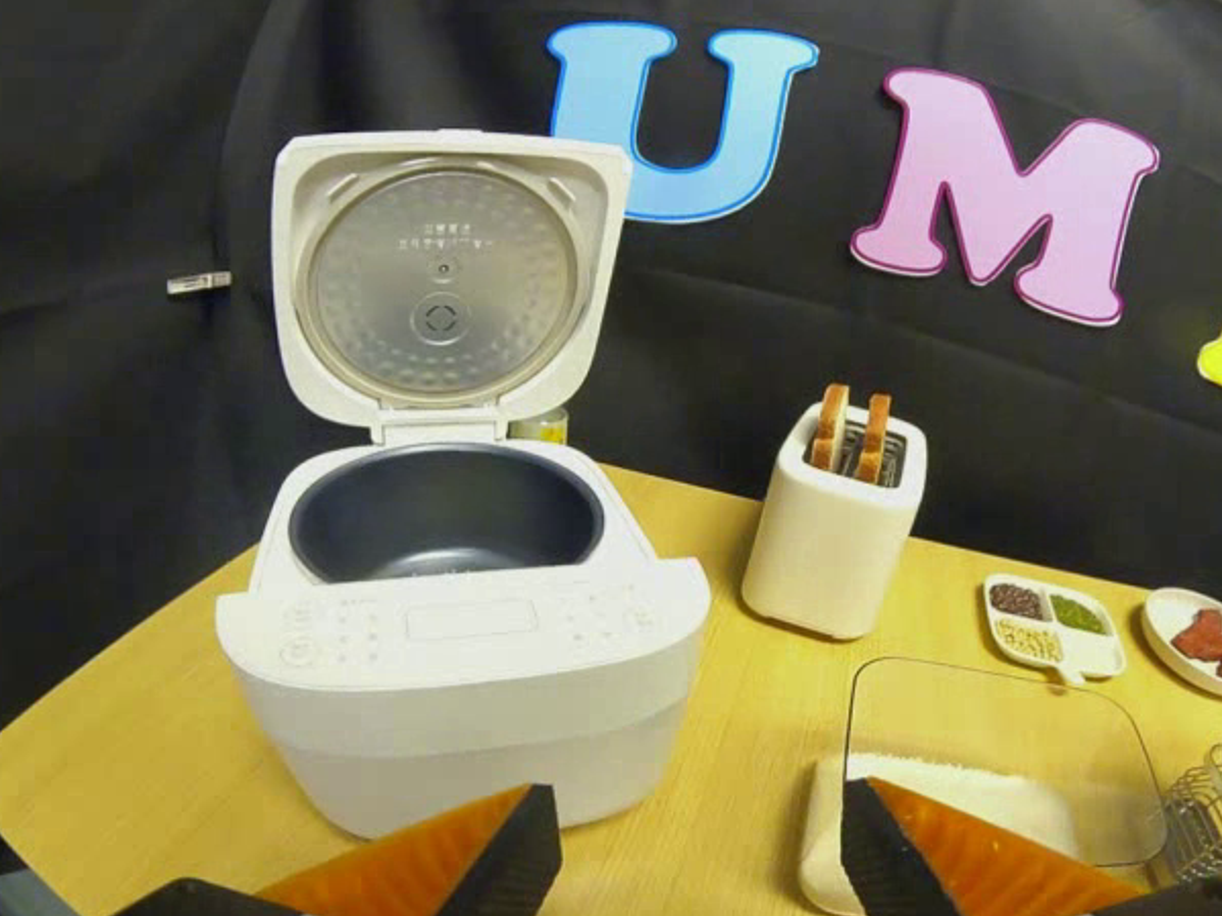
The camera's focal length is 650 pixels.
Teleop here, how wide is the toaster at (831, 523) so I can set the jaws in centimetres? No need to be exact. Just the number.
12
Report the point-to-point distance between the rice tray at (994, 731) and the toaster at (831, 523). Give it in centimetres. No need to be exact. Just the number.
25
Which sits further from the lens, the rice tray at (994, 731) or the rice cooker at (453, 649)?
rice tray
